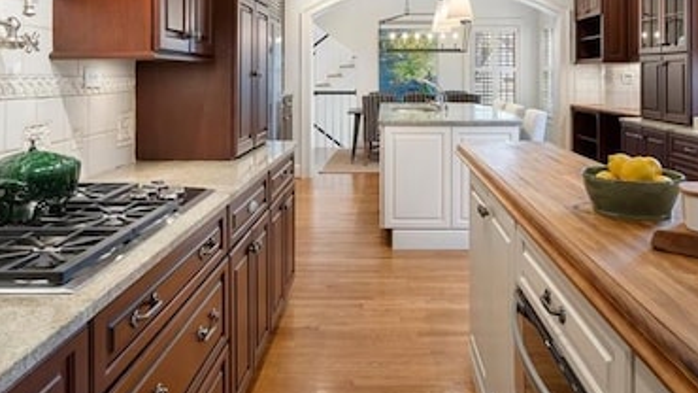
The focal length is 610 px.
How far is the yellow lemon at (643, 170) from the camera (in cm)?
139.7
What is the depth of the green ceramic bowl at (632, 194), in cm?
137.0
